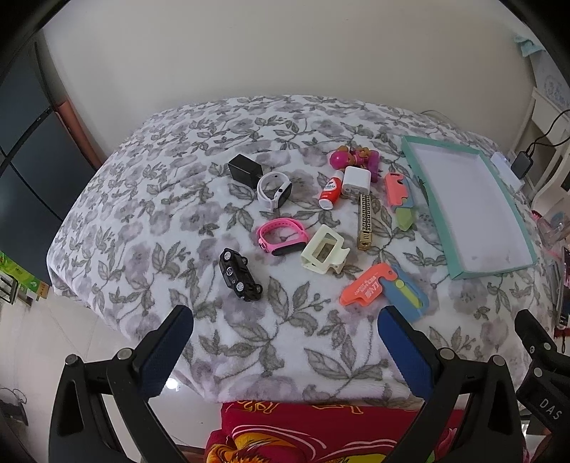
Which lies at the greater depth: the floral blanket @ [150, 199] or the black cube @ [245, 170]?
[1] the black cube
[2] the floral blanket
2
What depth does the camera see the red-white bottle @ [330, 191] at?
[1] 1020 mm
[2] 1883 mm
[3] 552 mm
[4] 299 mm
4
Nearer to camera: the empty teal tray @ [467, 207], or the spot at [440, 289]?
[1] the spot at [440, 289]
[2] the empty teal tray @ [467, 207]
1
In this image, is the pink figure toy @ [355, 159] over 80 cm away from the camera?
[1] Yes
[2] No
2
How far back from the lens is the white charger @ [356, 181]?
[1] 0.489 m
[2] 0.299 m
2
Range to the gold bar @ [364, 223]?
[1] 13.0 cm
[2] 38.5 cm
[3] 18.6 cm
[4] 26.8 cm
4
